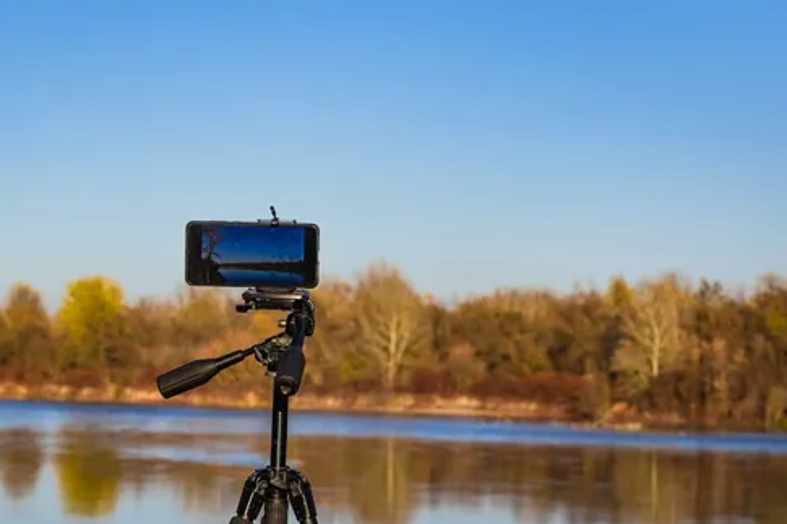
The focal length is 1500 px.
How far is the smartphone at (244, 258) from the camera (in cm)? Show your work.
Edges: (184, 251), (318, 255)
Real size across the view ≈ 26.5 cm
Size in pixels = √((318 - 184)² + (255 - 251)²) = 134 px
Depth = focal length × real size / size in pixels = 1500 × 26.5 / 134 = 296.6 cm
